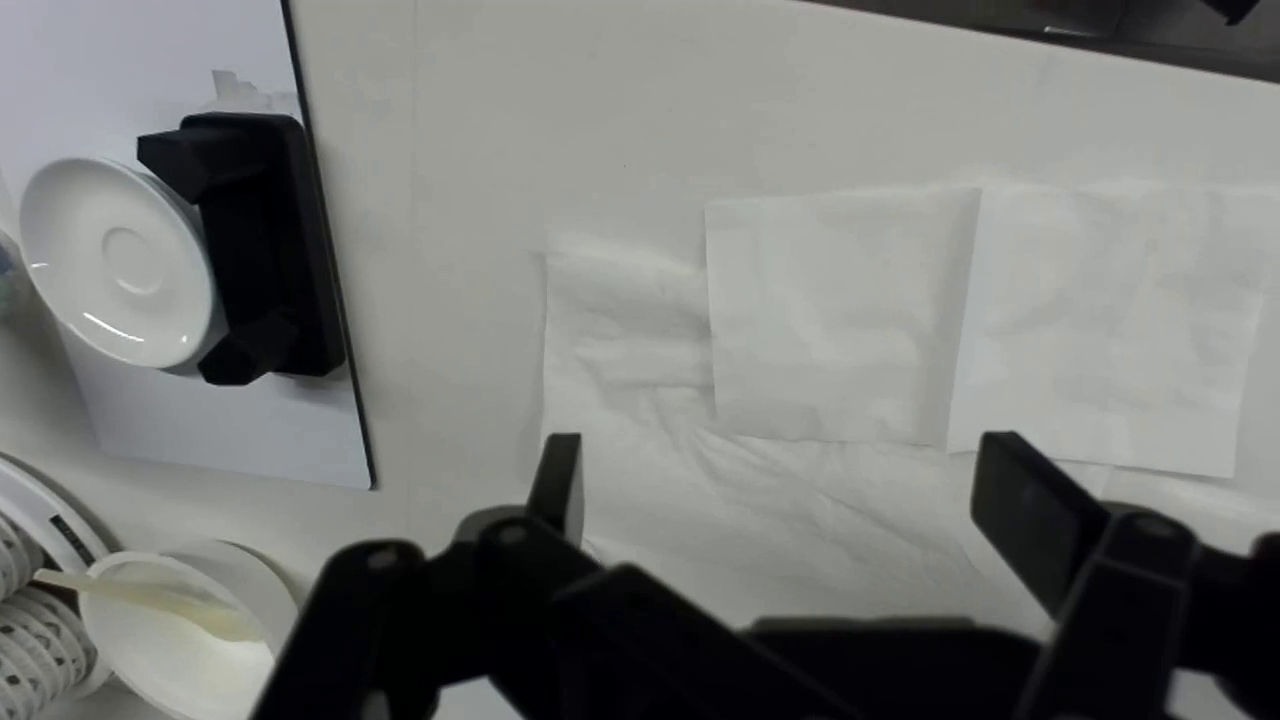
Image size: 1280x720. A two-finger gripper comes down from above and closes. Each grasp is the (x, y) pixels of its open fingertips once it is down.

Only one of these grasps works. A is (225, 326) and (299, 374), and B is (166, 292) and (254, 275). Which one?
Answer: A

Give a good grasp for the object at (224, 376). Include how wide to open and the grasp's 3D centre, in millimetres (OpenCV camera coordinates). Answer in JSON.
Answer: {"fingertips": [[229, 324], [296, 378]], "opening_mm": 47, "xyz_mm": [-205, -7, 396]}

